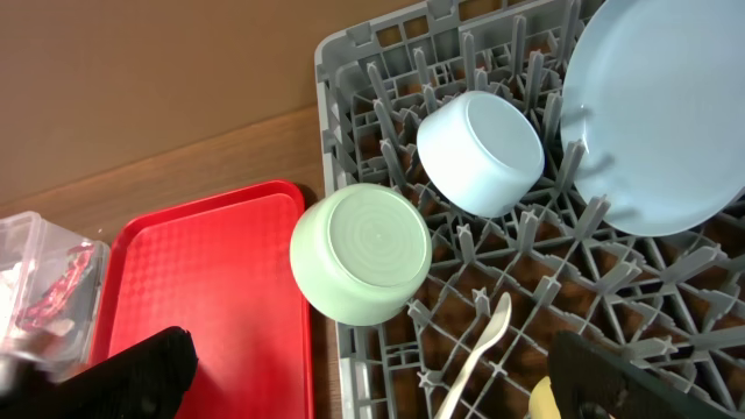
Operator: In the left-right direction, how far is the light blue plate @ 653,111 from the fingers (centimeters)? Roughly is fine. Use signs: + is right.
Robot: 22
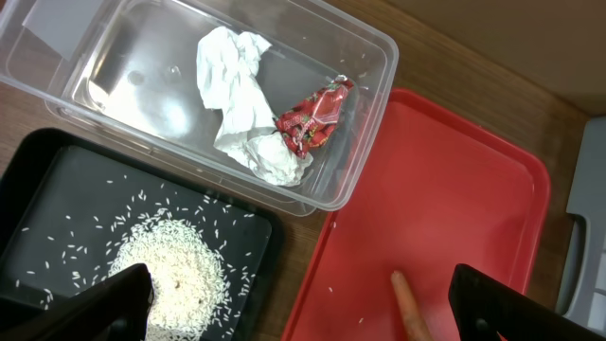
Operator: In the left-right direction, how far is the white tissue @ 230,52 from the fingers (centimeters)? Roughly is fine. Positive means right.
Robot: -8
